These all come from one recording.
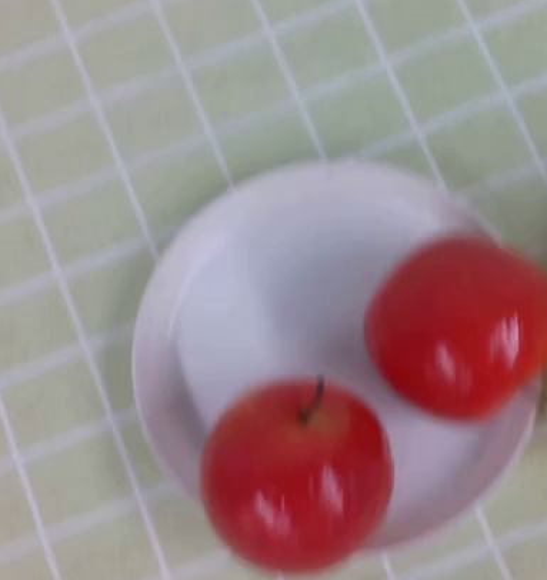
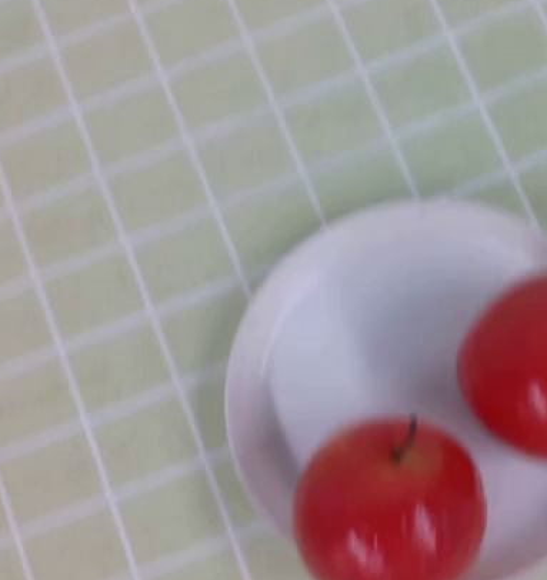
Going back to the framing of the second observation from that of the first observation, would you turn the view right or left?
left
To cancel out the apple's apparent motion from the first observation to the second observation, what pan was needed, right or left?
right
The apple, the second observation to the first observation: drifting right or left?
left
